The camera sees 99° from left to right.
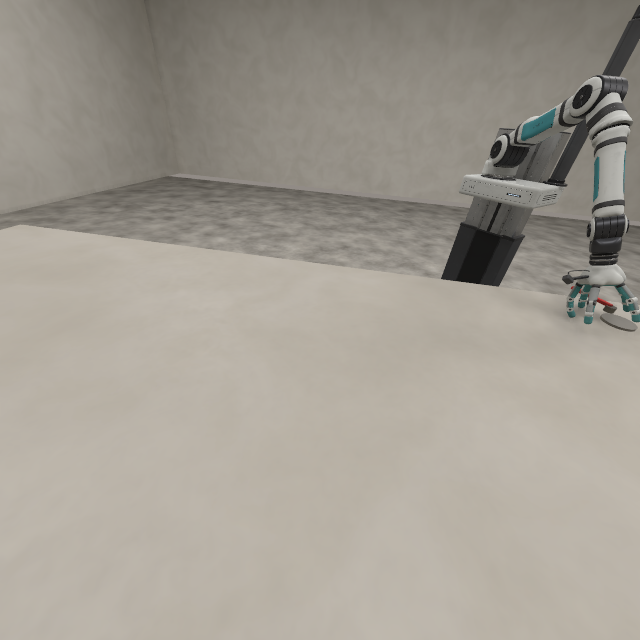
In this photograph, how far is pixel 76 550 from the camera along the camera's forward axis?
345 mm

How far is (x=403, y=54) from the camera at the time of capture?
209.06 inches

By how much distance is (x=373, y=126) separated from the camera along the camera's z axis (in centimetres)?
602.5

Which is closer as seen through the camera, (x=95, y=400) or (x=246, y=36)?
(x=95, y=400)

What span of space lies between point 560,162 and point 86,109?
22.413 feet

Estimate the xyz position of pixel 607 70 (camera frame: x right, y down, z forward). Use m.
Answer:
(1.011, -0.878, 0.959)

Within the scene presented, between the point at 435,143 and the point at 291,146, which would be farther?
the point at 291,146

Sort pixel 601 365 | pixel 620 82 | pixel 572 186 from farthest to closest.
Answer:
pixel 572 186, pixel 620 82, pixel 601 365

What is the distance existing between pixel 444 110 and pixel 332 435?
290.59 inches

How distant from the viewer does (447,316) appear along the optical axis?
0.849 m

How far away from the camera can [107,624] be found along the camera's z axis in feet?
0.976

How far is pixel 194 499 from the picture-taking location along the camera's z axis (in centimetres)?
40.0

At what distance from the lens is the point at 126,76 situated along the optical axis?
533.5 centimetres

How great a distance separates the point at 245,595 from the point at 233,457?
0.564 feet

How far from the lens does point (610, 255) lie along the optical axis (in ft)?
2.557

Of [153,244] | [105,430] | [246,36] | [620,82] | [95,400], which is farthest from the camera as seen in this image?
[246,36]

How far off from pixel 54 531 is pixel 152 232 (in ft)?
13.165

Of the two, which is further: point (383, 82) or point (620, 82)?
point (383, 82)

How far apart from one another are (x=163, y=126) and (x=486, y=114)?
7.198 metres

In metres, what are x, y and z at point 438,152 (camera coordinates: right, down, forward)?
(2.654, -3.751, 6.104)

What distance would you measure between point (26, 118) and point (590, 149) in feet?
32.812

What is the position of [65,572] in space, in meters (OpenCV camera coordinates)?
(-0.307, 0.304, 0.328)

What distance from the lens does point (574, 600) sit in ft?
1.111
